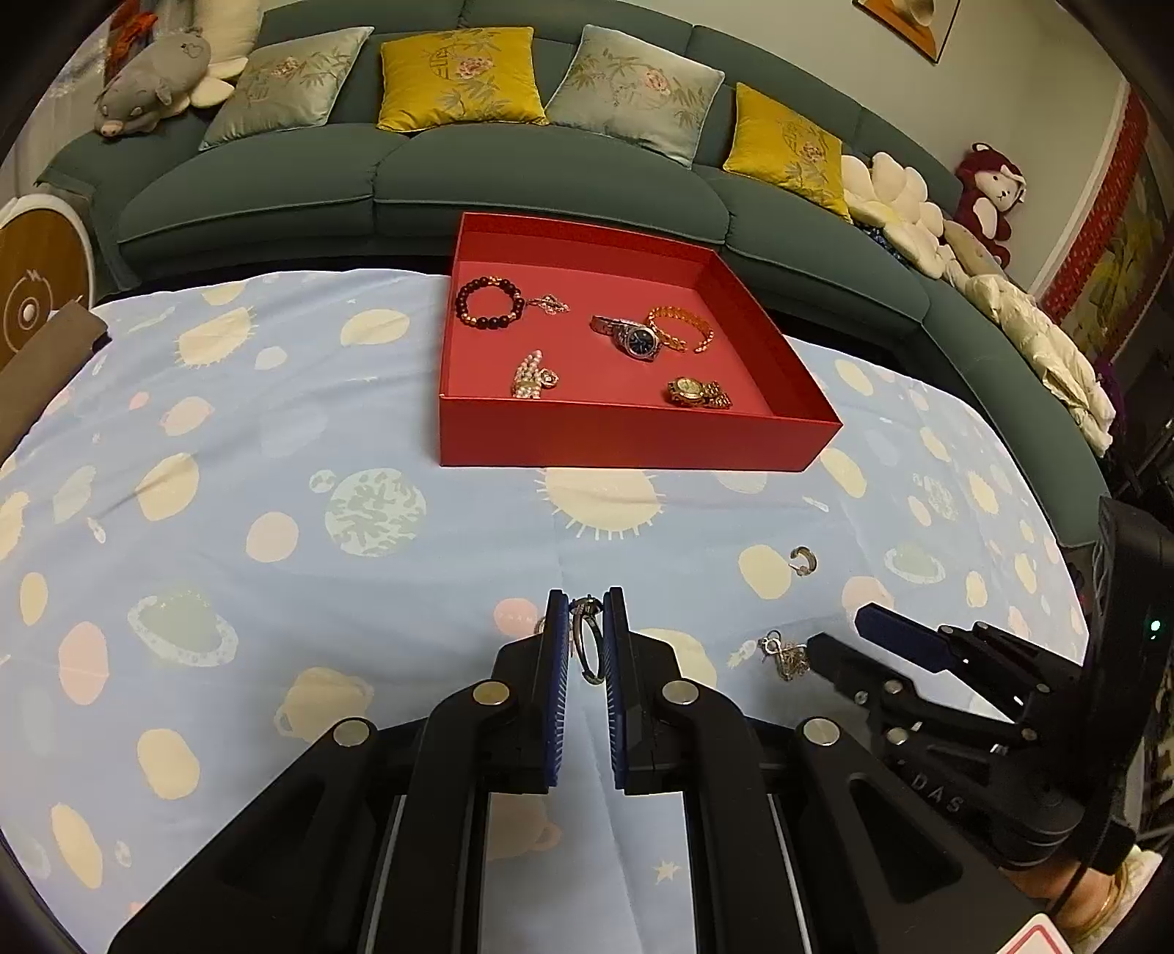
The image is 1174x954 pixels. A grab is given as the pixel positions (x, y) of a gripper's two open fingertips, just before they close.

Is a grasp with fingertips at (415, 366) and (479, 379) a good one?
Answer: No

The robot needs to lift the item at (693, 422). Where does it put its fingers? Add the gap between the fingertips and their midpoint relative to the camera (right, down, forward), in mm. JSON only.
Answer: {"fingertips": [[433, 313], [471, 313]], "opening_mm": 26, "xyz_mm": [-91, -120, 276]}

